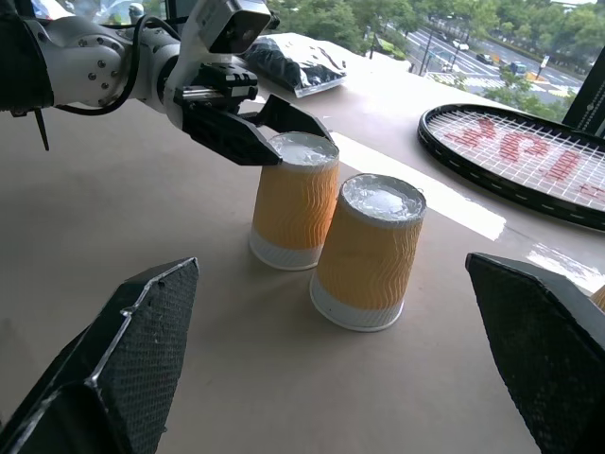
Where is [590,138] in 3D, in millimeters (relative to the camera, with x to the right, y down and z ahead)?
(415, -125, 519)

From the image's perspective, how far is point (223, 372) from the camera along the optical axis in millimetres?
220

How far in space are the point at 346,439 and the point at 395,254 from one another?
104mm

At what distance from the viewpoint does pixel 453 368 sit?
0.765 feet

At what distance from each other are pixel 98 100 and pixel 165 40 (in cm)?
7.5

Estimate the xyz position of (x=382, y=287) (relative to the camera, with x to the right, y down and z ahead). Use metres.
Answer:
(0.054, 0.038, 0.235)

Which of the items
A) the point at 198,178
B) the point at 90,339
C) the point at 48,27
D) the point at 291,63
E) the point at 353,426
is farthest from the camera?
the point at 291,63

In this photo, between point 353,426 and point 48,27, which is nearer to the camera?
point 353,426

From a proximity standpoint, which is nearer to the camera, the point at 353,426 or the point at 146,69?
the point at 353,426

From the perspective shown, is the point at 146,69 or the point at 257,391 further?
the point at 146,69

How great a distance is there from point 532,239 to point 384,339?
200 mm

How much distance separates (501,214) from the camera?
37.4cm

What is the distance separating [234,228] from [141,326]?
0.257 meters

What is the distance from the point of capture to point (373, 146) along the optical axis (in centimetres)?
47.5

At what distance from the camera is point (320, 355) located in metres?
0.234

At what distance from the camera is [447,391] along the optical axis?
22.1cm

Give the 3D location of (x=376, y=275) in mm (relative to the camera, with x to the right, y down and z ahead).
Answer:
(49, 30, 229)

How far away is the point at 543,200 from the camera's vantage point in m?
0.377

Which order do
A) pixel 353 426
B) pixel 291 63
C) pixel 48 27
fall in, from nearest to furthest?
1. pixel 353 426
2. pixel 48 27
3. pixel 291 63

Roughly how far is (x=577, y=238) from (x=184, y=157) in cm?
40.4

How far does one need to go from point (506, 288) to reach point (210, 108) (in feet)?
0.771

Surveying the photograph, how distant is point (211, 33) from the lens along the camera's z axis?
254mm

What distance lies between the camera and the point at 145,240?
30.3cm
